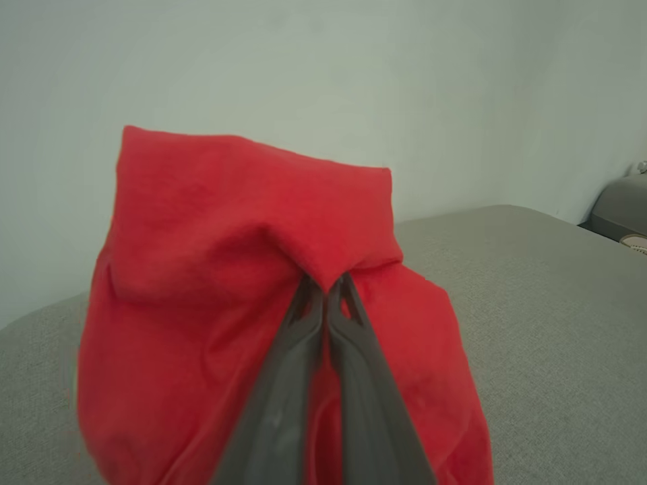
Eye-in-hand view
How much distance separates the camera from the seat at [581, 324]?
37.3 centimetres

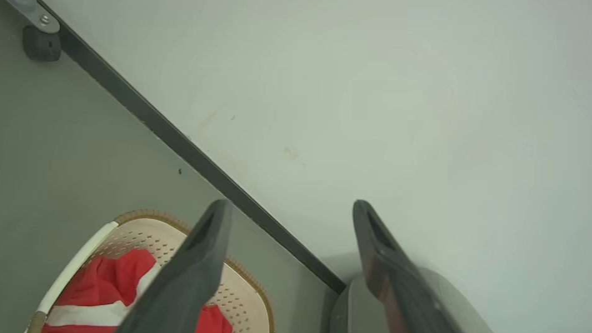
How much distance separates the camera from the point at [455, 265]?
73.1 centimetres

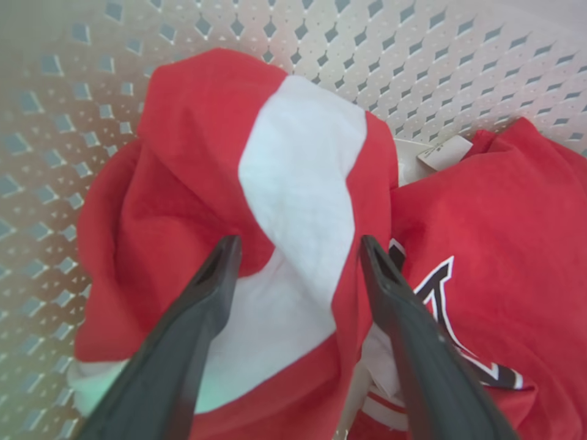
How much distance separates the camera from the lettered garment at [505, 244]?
12.7 centimetres

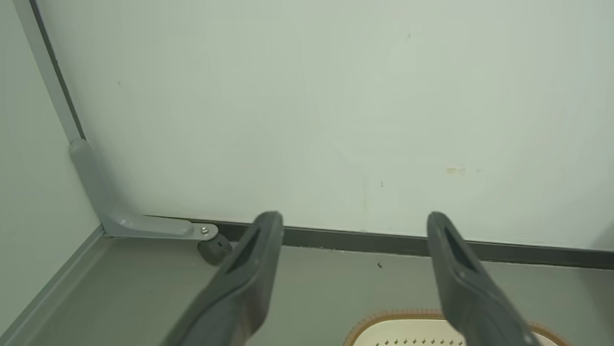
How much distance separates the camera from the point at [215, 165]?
66.6 centimetres

